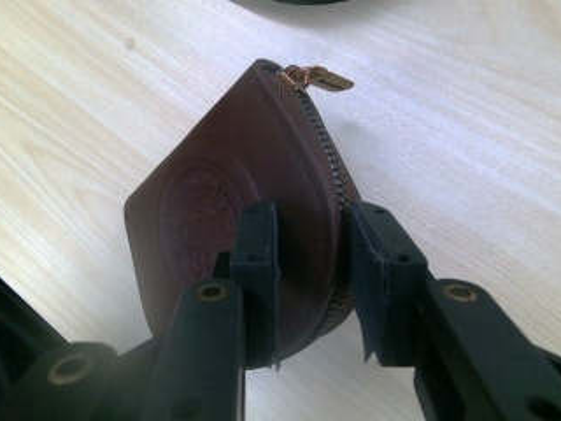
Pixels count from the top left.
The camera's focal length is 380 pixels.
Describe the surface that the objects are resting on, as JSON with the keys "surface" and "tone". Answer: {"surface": "wood-grain surface", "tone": "light"}
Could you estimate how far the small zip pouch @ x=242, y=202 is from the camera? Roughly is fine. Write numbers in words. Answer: One hundred seven millimetres
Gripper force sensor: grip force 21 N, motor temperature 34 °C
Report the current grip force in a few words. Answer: 21 N of grip force
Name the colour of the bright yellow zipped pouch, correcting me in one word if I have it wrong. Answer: Brown
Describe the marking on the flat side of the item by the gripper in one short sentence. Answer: It has a round embossed emblem with lettering around it.
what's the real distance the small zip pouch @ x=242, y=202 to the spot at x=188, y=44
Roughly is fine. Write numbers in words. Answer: One hundred eighteen millimetres
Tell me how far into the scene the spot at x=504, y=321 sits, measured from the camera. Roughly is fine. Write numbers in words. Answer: Sixty-one millimetres
